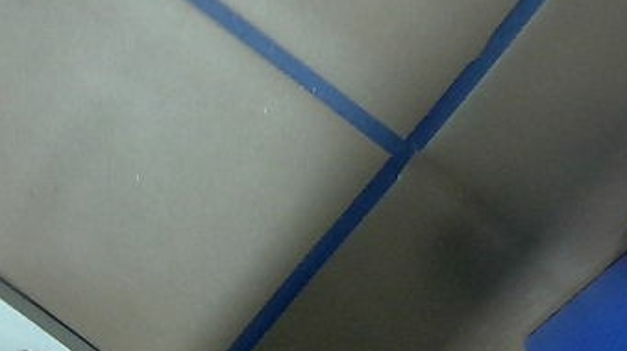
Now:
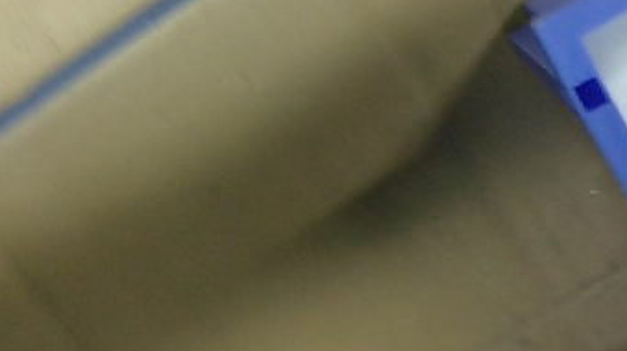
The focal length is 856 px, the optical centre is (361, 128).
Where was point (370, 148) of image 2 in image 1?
out of view
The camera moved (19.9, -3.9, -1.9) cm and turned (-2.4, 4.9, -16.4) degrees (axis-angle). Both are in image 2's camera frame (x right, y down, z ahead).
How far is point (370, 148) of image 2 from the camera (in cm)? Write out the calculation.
Same point in image 1: out of view, so can't triangulate
Estimated depth ≈ 43.4 cm
